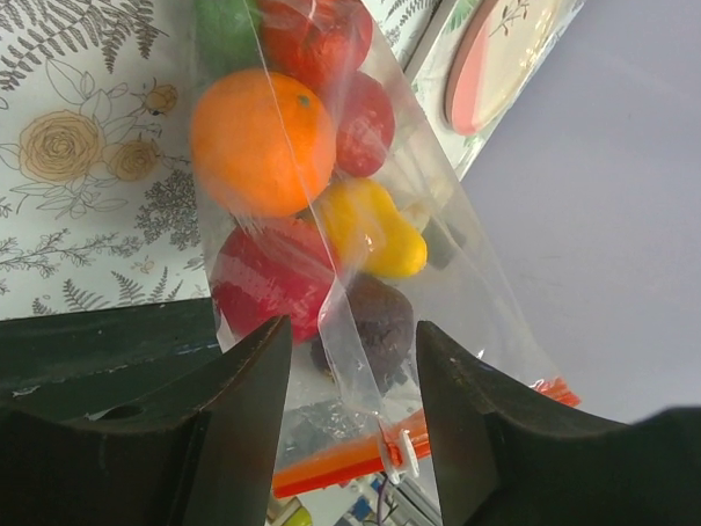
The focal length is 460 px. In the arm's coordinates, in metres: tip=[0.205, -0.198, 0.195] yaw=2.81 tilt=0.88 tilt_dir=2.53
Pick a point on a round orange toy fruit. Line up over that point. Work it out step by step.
Round orange toy fruit: pixel (263, 132)
Going straight down, the gripper lands at: (56, 81)
Error right in the picture ≈ 0.045 m
Error up in the picture ≈ -0.011 m
Picture right, in the arm's axes = (cos(yaw), sin(yaw)) = (cos(2.81), sin(2.81)) = (-0.946, 0.326)
Picture up, in the arm's axes = (-sin(yaw), cos(yaw)) = (-0.326, -0.946)
Move = error right × picture right + error up × picture up = 0.045 × (-0.946, 0.326) + (-0.011) × (-0.326, -0.946) = (-0.039, 0.025) m
New position = tip + move = (0.205, -0.198) + (-0.039, 0.025) = (0.166, -0.173) m
Distance to move = √((-0.039)² + 0.025²) = 0.046 m
Already lined up (within 0.02 m)? 0.046 ≥ 0.02, so no
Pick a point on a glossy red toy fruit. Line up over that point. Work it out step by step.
Glossy red toy fruit: pixel (316, 39)
Going straight down, the gripper lands at: (56, 81)
Error right in the picture ≈ 0.097 m
Error up in the picture ≈ 0.001 m
Picture right, in the arm's axes = (cos(yaw), sin(yaw)) = (cos(2.81), sin(2.81)) = (-0.946, 0.326)
Picture up, in the arm's axes = (-sin(yaw), cos(yaw)) = (-0.326, -0.946)
Move = error right × picture right + error up × picture up = 0.097 × (-0.946, 0.326) + 0.001 × (-0.326, -0.946) = (-0.092, 0.031) m
New position = tip + move = (0.205, -0.198) + (-0.092, 0.031) = (0.113, -0.167) m
Distance to move = √((-0.092)² + 0.031²) = 0.097 m
Already lined up (within 0.02 m)? 0.097 ≥ 0.02, so no
